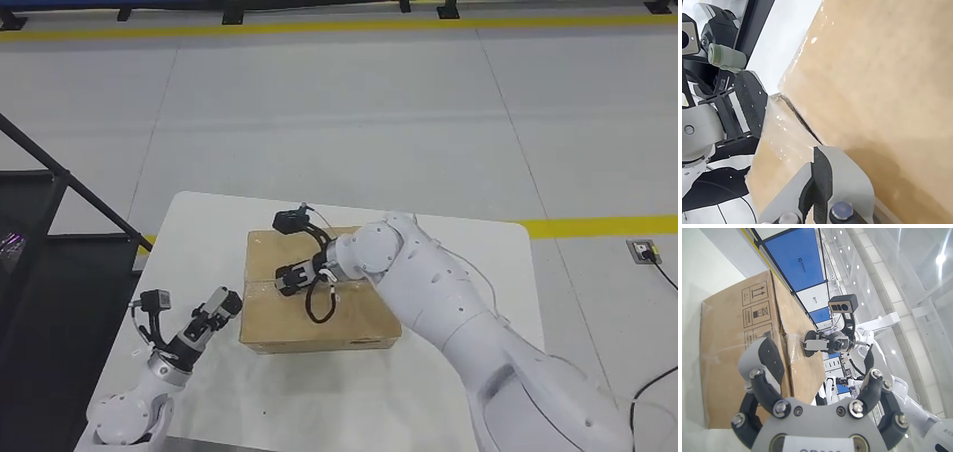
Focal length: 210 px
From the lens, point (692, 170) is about 30.5 cm away.
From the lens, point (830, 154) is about 10.3 cm away.
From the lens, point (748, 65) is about 53.9 cm away.
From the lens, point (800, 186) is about 9.8 cm away.
